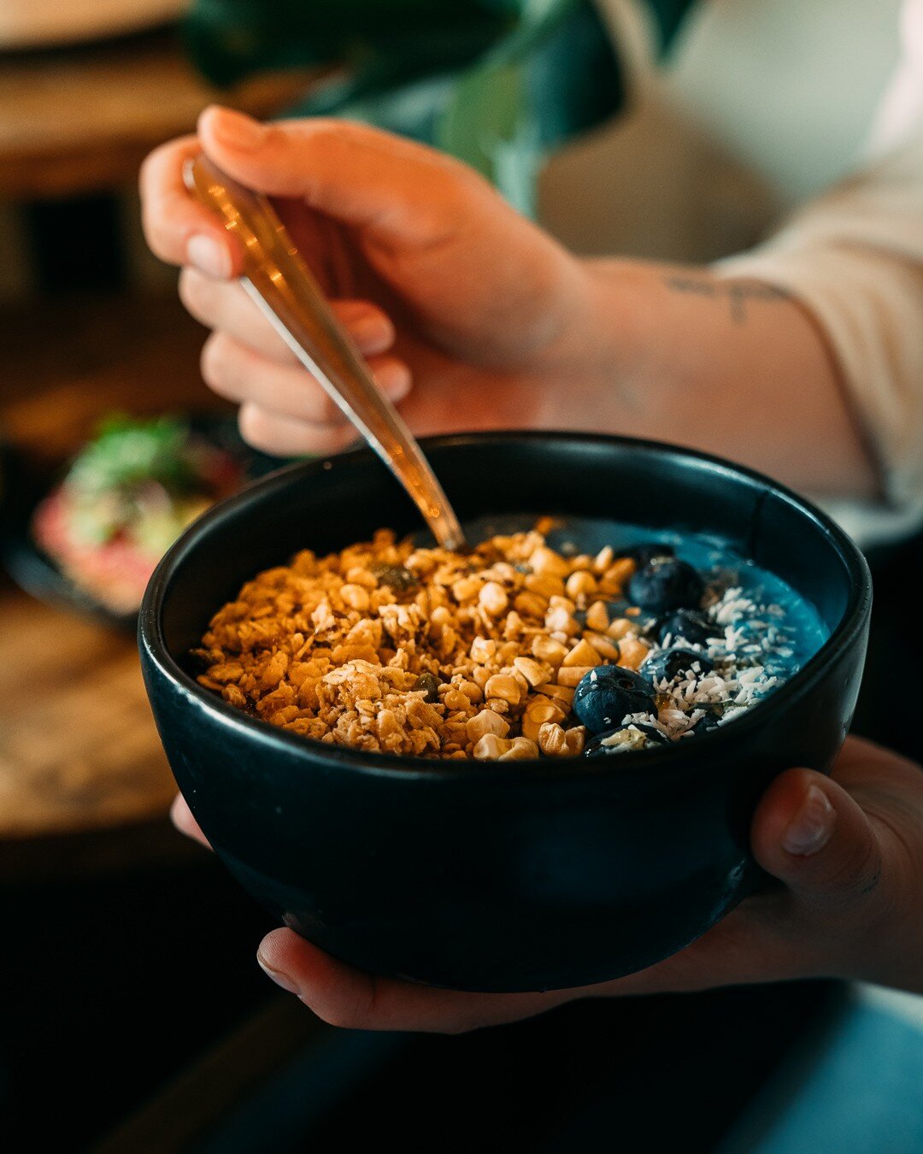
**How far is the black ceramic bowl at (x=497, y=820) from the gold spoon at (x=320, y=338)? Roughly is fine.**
About 18 cm

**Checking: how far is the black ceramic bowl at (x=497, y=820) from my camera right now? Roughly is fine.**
About 34 cm

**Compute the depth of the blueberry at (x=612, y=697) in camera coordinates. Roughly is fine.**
About 37 cm

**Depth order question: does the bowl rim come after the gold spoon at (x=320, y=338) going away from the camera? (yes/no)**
No

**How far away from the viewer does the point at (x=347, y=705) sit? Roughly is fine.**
About 38 cm

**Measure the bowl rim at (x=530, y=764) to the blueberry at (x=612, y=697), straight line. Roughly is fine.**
About 4 cm

